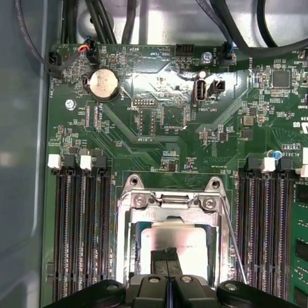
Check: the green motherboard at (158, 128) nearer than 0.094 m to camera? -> no
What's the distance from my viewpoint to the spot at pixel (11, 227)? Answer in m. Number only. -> 0.141
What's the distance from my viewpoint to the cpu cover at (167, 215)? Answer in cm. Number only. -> 16.8
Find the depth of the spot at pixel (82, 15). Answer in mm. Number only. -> 196
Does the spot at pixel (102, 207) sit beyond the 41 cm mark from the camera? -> no
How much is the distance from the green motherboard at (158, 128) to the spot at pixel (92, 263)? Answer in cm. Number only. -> 10.3
